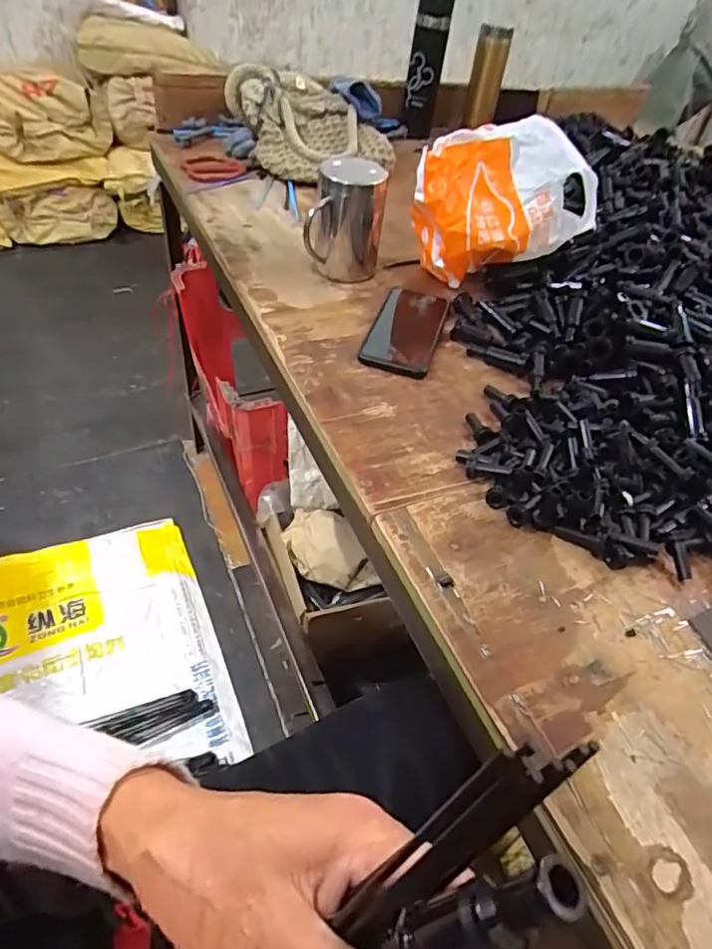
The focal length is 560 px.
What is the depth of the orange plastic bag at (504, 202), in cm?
66.5
